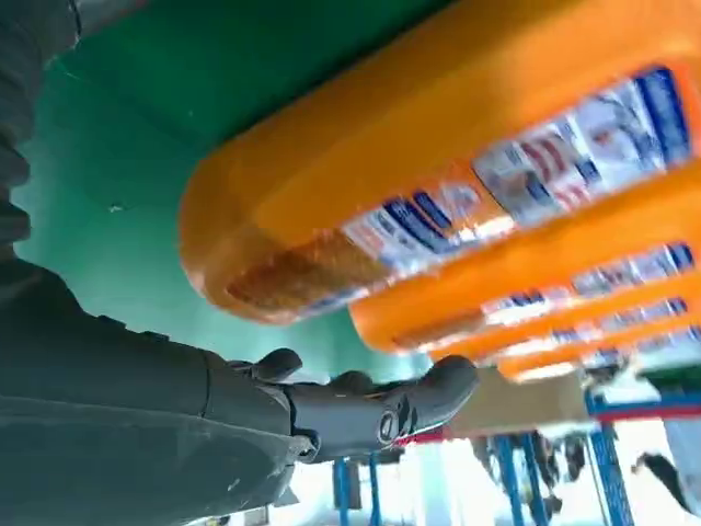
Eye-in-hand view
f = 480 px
Which is closer: the spot at pixel (690, 243), the spot at pixel (473, 50)? Tell me briefly. Should be the spot at pixel (473, 50).
Camera distance of the spot at pixel (661, 244)? A rough figure will do. Tell me briefly. Maybe 0.20 meters.
Along the viewing direction, how far away is the spot at pixel (248, 158)? A rough figure will do. Tell me briefly. It's about 0.17 meters away.
